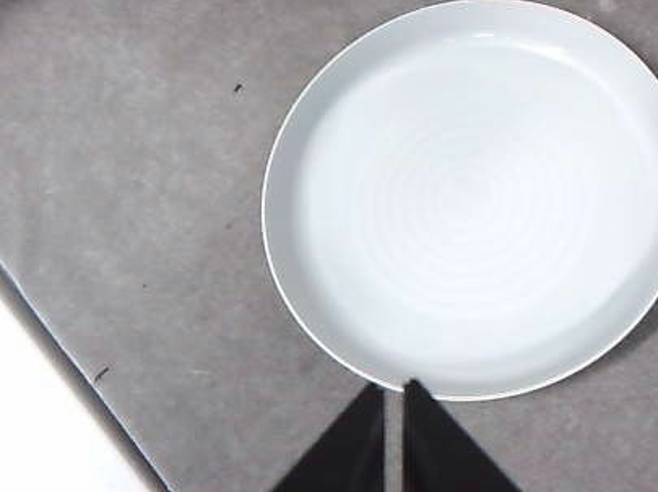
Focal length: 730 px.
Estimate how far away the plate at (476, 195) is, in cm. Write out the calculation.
Real size ≈ 18.3 cm
Edge pixels: (476, 0), (476, 398)
Apparent size = 398 - 0 = 398 px
Depth = focal length * real size / apparent size = 730 * 18.3 / 398 = 33.6 cm
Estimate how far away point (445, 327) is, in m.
0.31
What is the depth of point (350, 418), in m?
0.11
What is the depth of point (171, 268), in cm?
35.9
